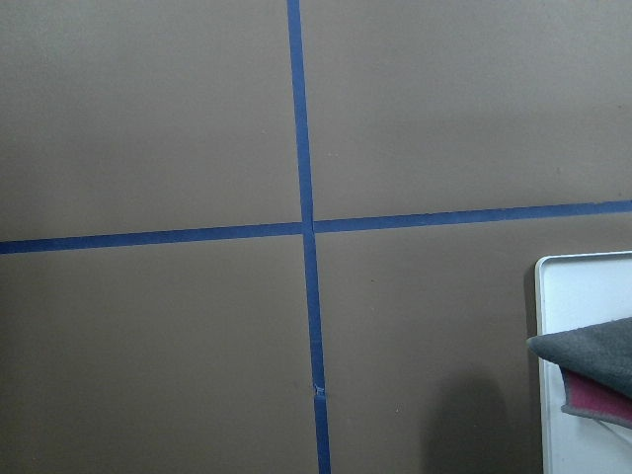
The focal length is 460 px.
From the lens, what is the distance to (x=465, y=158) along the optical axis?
0.372 metres

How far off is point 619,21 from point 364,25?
0.208 meters

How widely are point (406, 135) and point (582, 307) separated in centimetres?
19.9

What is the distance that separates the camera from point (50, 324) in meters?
0.375

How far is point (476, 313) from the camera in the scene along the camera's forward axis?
374 mm

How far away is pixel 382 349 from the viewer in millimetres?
375

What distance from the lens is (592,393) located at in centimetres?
33.8

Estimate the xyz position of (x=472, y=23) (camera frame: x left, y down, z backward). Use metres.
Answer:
(-0.126, -0.175, -0.371)

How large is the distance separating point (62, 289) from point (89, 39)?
20.5 centimetres

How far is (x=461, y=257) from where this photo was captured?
0.373 meters

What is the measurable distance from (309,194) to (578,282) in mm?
229

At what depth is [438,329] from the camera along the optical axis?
1.228 ft

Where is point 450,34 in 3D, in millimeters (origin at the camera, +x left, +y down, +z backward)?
(-109, -166, -371)

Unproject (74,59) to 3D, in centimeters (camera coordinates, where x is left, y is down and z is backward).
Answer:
(19.7, -14.7, -37.3)

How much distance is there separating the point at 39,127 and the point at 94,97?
51mm

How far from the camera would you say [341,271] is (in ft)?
1.227

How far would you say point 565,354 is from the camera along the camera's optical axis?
32.9 cm

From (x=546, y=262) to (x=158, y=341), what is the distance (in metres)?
0.322
